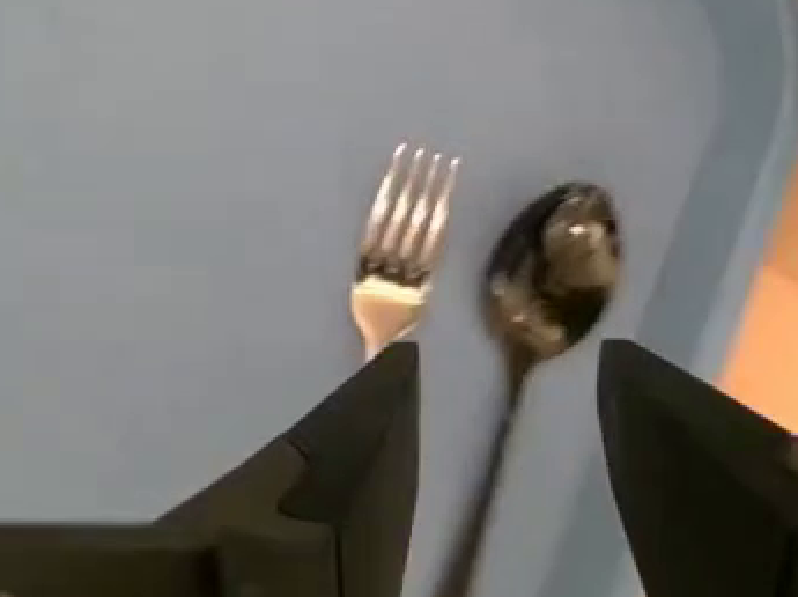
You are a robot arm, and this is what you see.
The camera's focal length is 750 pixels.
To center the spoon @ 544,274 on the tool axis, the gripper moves 0.019 meters to the right and 0.024 meters down.
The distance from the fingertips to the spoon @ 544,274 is 0.098 meters.
